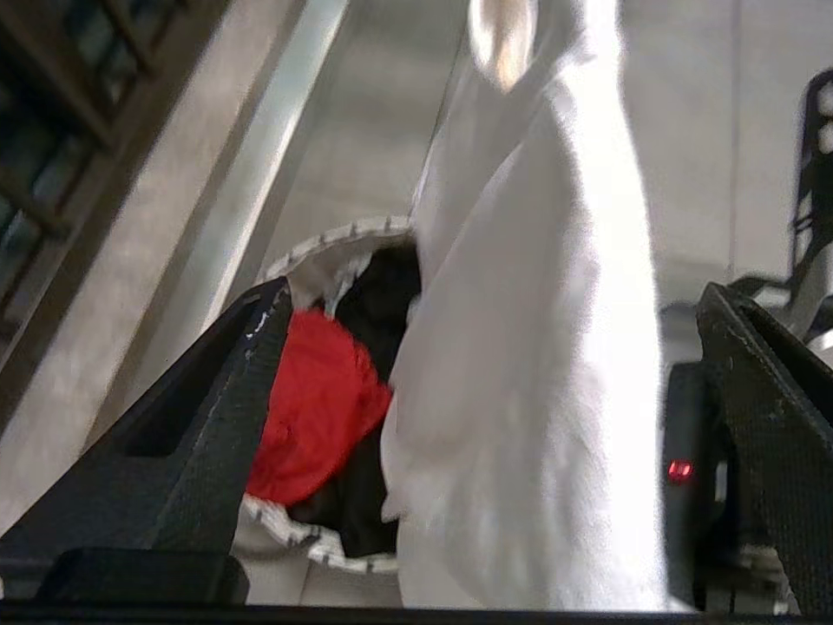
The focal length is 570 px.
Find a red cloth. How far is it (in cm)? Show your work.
Pixel: (331, 398)
Endpoints: (302, 500), (347, 332)
Span in the image = √((347 − 302)² + (500 − 332)²) = 174 px
Physical span ≈ 17.7 cm
Depth = focal length × physical span / span in the image = 570 × 17.7 / 174 = 58.0 cm
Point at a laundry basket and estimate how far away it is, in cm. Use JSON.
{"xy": [324, 263], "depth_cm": 68.9}
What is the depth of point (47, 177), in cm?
69.9
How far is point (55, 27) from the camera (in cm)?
63.4
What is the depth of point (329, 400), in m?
0.563
